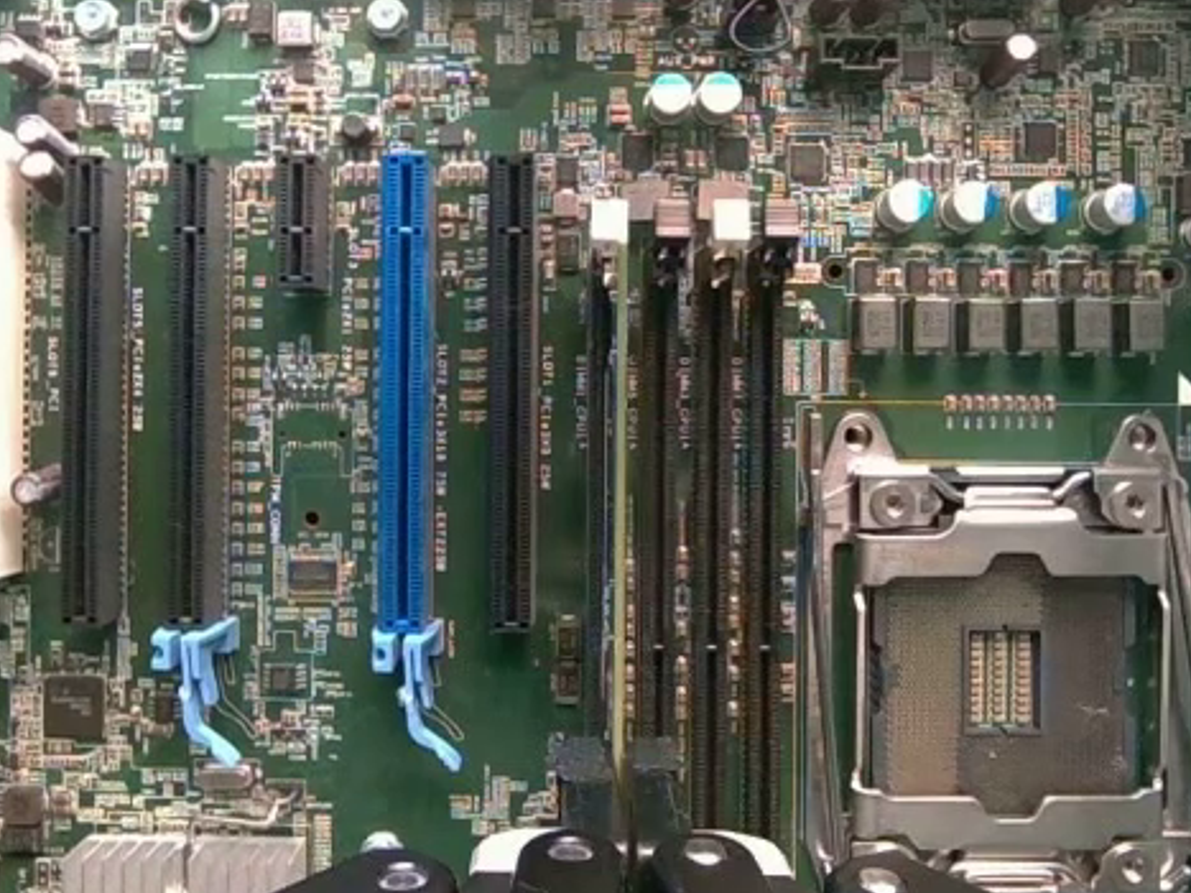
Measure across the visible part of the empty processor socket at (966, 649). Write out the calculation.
Physical size ≈ 6.3 cm
Edges: (842, 649), (1164, 649)
Apparent size = 1164 - 842 = 322 px
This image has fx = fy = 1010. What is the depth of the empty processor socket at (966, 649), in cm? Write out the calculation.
Depth = focal length × physical size / apparent size = 1010 × 6.3 / 322 = 19.8 cm
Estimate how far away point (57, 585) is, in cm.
19.8
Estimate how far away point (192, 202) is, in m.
0.193
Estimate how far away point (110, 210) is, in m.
0.193
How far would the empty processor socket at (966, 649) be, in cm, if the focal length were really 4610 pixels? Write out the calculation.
Depth = focal length × physical size / apparent size = 4610 × 6.3 / 322 = 90.2 cm
